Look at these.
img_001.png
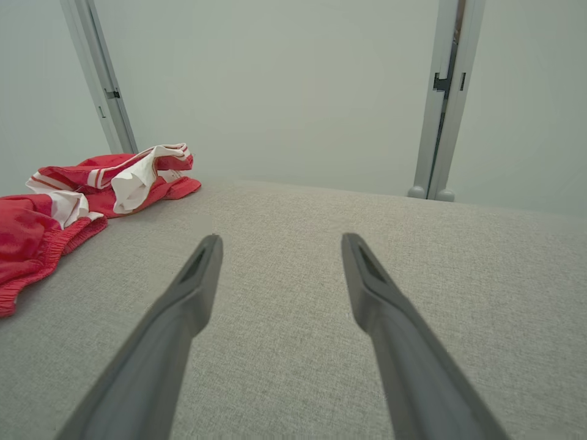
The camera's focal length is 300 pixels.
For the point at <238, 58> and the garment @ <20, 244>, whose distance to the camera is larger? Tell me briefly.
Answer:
The point at <238, 58>.
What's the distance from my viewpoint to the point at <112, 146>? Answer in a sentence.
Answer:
I'd say 97.0 centimeters.
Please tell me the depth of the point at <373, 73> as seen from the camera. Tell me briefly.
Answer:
About 69.8 centimeters from the camera.
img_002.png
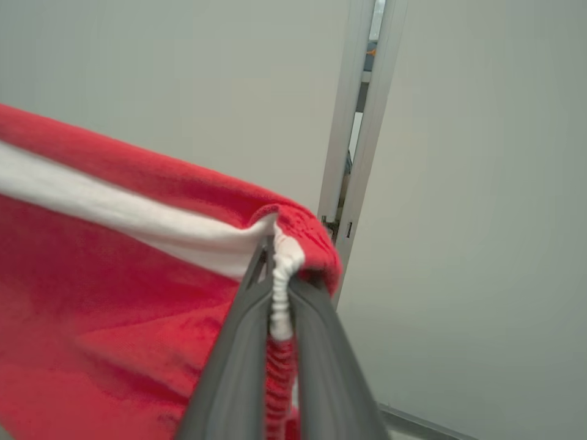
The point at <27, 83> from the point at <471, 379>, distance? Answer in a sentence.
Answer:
It's about 117.1 centimeters.
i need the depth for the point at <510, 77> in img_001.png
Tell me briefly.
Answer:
About 61.2 centimeters.
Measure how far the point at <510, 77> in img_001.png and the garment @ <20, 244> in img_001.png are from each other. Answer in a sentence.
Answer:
My estimate is 84.9 centimeters.
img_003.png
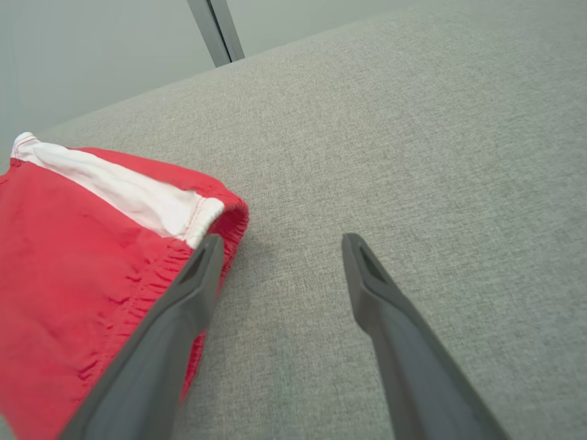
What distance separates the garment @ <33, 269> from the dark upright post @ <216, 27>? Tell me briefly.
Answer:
Best guess: 64.2 centimeters.
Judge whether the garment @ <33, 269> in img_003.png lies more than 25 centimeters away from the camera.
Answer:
no
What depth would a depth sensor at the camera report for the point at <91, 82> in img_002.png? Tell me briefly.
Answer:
61.7 centimeters, roughly.
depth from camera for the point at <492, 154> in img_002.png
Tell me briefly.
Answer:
About 50.2 centimeters from the camera.
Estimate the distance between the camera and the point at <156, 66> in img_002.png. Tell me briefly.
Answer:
Roughly 57.5 centimeters.
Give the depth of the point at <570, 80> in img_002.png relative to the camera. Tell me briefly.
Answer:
About 44.8 centimeters from the camera.
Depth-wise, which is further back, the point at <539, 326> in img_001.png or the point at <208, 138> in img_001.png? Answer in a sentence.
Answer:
The point at <208, 138> in img_001.png is the more distant one.
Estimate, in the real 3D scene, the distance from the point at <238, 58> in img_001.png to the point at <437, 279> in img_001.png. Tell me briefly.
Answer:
75.0 centimeters
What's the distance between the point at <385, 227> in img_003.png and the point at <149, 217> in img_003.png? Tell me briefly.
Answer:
About 13.2 centimeters apart.
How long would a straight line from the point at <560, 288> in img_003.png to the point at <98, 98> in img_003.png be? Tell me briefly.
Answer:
Approximately 88.1 centimeters.
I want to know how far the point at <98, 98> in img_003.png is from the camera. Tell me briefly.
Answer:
Around 69.7 centimeters.
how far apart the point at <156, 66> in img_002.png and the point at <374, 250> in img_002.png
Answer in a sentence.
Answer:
It comes to 56.0 centimeters.
